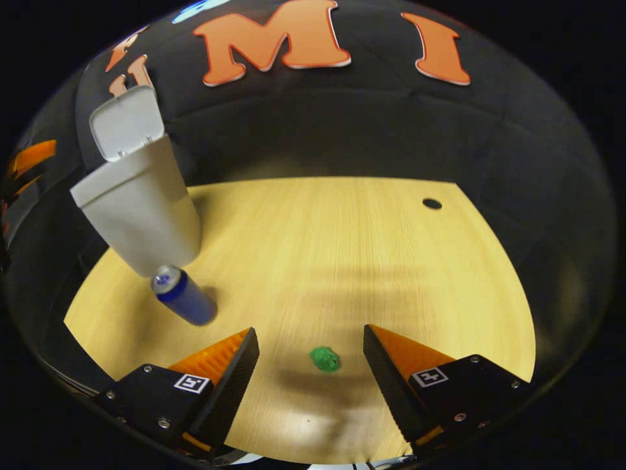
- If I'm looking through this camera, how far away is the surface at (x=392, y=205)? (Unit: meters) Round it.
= 0.45
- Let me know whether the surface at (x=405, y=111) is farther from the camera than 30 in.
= Nope.
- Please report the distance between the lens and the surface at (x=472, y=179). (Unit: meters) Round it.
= 0.50
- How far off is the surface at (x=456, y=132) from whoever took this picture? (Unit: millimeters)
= 400
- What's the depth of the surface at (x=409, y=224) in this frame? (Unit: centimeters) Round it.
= 39
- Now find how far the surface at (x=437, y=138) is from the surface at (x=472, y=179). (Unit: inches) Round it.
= 8
